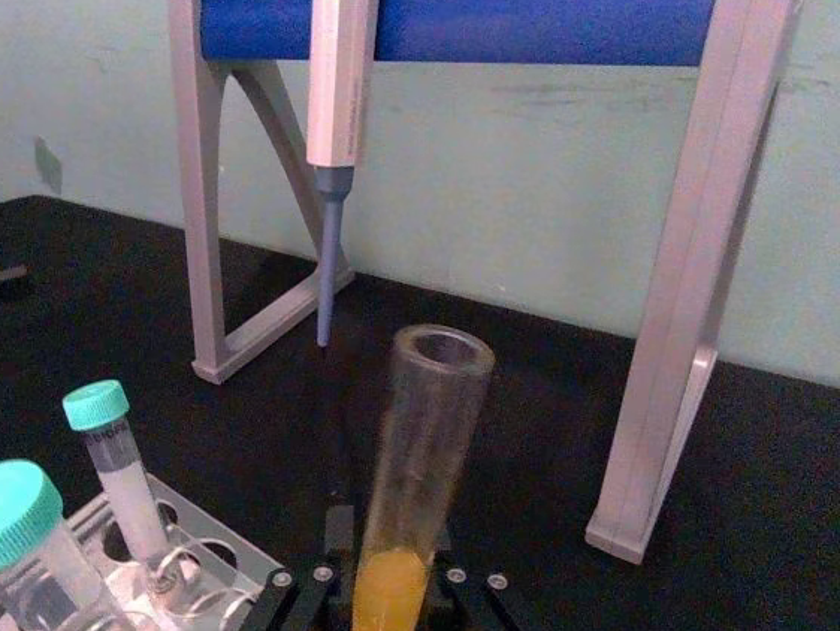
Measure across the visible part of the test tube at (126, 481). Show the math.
True size ≈ 8.5 cm
Edge pixels: (87, 384), (170, 591)
Apparent size = √((170 - 87)² + (591 - 384)²) = 223 px
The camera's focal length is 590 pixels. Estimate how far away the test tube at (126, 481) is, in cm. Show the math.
Distance = focal length · true size / apparent size = 590 · 8.5 / 223 = 22.5 cm
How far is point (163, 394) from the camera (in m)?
0.417
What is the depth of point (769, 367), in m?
0.367
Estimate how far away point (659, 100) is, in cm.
32.8
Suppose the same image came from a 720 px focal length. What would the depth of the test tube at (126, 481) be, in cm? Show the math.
Distance = focal length · true size / apparent size = 720 · 8.5 / 223 = 27.4 cm
